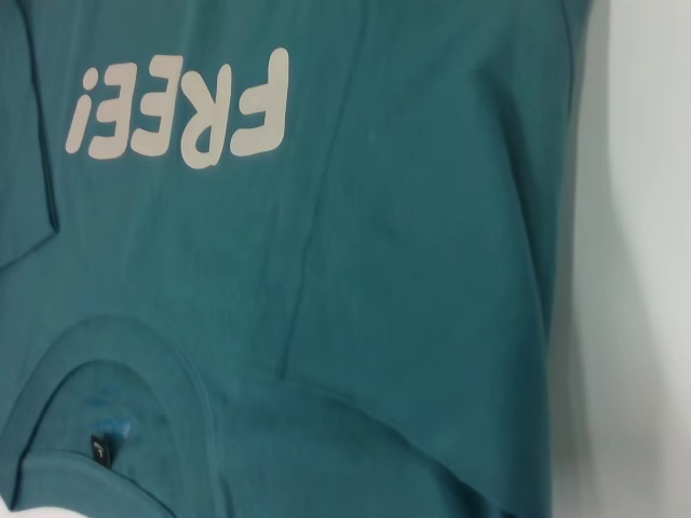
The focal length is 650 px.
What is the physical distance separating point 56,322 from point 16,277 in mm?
56

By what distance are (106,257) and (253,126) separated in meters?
0.121

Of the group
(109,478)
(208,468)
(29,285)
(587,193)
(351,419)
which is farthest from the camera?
(29,285)

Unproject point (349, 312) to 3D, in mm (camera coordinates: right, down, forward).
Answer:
(-1, 20, 262)

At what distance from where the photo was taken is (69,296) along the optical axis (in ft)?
1.246

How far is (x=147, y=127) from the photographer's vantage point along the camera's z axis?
0.358 m

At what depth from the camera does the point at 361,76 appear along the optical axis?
0.902ft

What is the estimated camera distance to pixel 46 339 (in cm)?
38.8

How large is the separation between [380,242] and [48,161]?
0.847 feet

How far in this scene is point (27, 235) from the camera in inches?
16.27

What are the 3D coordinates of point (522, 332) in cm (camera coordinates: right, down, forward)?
(5.7, 2.4, 22.0)

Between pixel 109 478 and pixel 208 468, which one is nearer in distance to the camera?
pixel 208 468

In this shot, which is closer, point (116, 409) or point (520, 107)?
point (520, 107)

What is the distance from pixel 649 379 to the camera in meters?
0.206

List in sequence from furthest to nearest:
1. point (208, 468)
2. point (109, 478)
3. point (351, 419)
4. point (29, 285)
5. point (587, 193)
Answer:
point (29, 285), point (109, 478), point (208, 468), point (351, 419), point (587, 193)

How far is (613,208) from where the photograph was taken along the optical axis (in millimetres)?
216

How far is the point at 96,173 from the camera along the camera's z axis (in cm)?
38.0

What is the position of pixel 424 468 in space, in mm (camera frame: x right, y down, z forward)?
(26, 75, 236)

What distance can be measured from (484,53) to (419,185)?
5.3cm

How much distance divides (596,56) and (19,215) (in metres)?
0.357

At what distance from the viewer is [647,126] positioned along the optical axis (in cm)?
21.2

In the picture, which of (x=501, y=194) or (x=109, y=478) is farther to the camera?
(x=109, y=478)

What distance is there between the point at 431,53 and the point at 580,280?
0.103m
